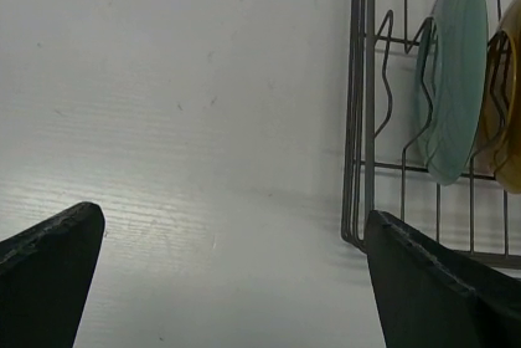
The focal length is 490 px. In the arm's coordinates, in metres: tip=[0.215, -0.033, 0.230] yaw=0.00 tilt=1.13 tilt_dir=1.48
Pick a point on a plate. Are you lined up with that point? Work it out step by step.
Plate: at (450, 60)
Where the gripper would land, going straight down: (186, 255)
Error right in the picture ≈ 0.148 m
Error up in the picture ≈ 0.114 m
Picture right, in the arm's axes = (cos(yaw), sin(yaw)) = (cos(0.00), sin(0.00)) = (1.000, 0.000)
Picture up, in the arm's axes = (-sin(yaw), cos(yaw)) = (0.000, 1.000)
Move = error right · picture right + error up · picture up = 0.148 · (1.000, 0.000) + 0.114 · (0.000, 1.000) = (0.148, 0.114) m
Target = tip + move = (0.215, -0.033) + (0.148, 0.114) = (0.363, 0.081) m
Distance to move = √(0.148² + 0.114²) = 0.187 m
Lined up (within 0.02 m)? 0.187 ≥ 0.02, so no
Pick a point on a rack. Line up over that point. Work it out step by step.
Rack: at (376, 44)
Where the gripper would land, going straight down: (186, 255)
Error right in the picture ≈ 0.155 m
Error up in the picture ≈ 0.183 m
Picture right, in the arm's axes = (cos(yaw), sin(yaw)) = (cos(0.00), sin(0.00)) = (1.000, 0.000)
Picture up, in the arm's axes = (-sin(yaw), cos(yaw)) = (0.000, 1.000)
Move = error right · picture right + error up · picture up = 0.155 · (1.000, 0.000) + 0.183 · (0.000, 1.000) = (0.155, 0.183) m
Target = tip + move = (0.215, -0.033) + (0.155, 0.183) = (0.370, 0.150) m
Distance to move = √(0.155² + 0.183²) = 0.240 m
Already lined up (within 0.02 m)? 0.240 ≥ 0.02, so no
